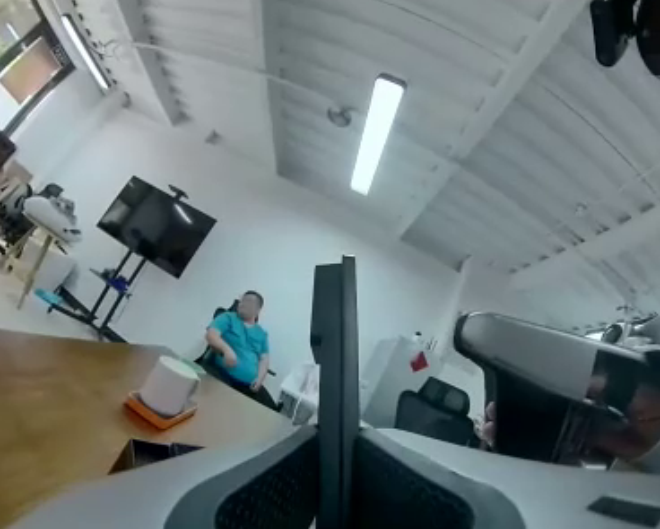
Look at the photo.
- So how far away from us is the thin dark flat panel at (334, 368) in this picture?
- 10 cm
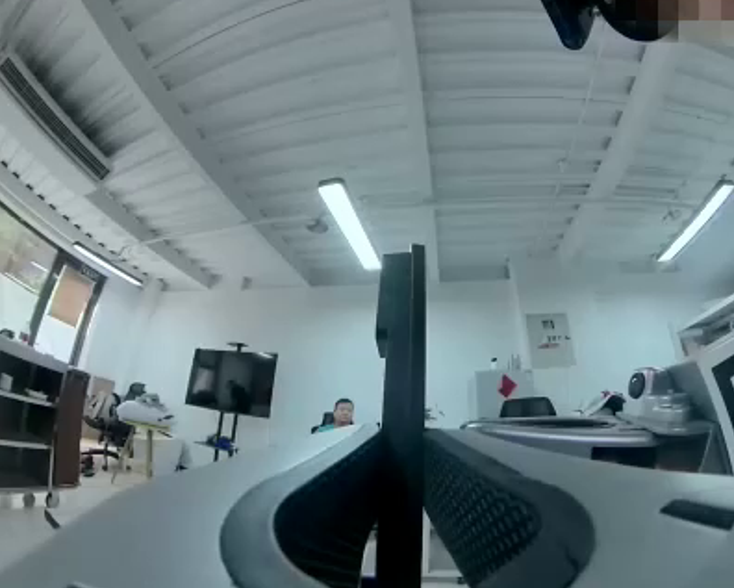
- So how far away from us is the point at (256, 167) in this picture?
- 219 cm
